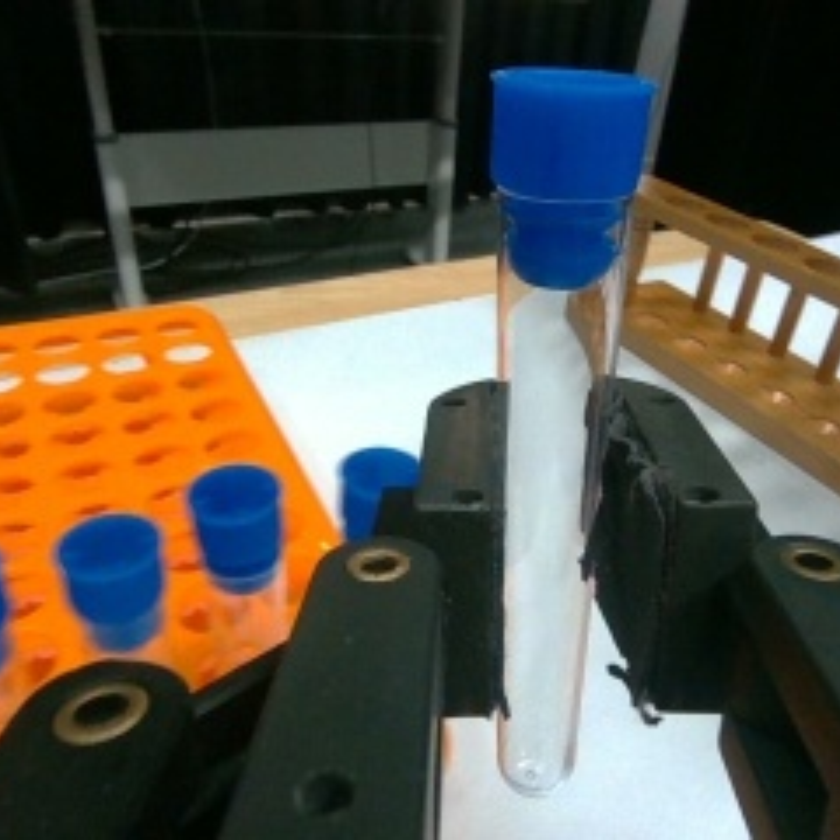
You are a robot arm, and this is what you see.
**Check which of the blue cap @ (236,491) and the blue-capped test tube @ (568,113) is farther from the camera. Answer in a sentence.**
That's the blue cap.

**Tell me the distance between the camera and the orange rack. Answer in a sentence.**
That's 25.0 cm.

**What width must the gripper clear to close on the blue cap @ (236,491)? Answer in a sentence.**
It's about 1.4 cm across.

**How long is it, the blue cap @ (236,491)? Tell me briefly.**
around 2.2 cm

